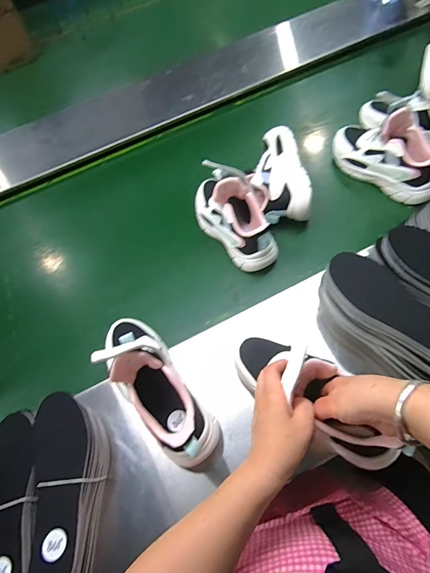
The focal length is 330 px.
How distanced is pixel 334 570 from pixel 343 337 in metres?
0.281

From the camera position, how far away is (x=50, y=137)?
0.901 m

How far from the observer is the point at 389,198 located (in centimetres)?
65.5

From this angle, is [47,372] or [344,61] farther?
[344,61]

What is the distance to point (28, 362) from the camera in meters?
0.607

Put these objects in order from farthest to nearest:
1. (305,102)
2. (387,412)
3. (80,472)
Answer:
(305,102) > (80,472) > (387,412)

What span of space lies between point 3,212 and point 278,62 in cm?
83.6

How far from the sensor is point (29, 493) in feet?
1.330

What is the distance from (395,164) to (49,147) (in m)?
0.849

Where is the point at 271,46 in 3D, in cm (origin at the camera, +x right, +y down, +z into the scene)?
(17.0, -71.9, 98.8)

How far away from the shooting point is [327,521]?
39.3 cm

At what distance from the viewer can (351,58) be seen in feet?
2.999

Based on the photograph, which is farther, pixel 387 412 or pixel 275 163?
pixel 275 163

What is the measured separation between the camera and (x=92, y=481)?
1.345 ft

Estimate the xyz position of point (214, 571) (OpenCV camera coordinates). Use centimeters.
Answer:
(-0.1, 24.4, 28.6)

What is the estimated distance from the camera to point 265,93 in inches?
34.39

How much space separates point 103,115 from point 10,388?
0.733 meters

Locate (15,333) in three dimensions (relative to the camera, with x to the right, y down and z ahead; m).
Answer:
(-0.375, 0.088, 0.623)

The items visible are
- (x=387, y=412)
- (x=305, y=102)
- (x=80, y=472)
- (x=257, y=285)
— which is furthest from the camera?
(x=305, y=102)

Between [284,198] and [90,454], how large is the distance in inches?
20.01

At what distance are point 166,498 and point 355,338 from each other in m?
0.337

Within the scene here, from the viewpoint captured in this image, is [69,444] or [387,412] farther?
[69,444]

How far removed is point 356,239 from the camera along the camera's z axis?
618mm
